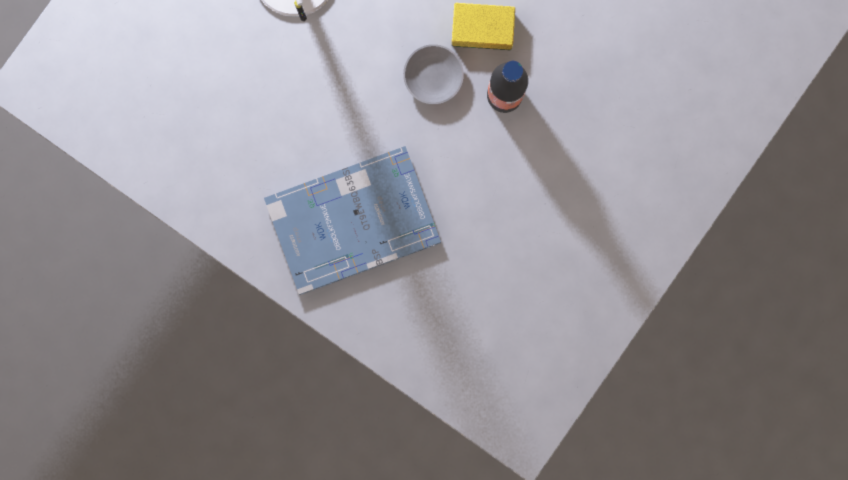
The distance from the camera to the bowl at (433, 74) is 2.38 metres.
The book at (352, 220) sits 2.35 metres from the camera.
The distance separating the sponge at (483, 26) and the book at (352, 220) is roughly 0.39 metres.
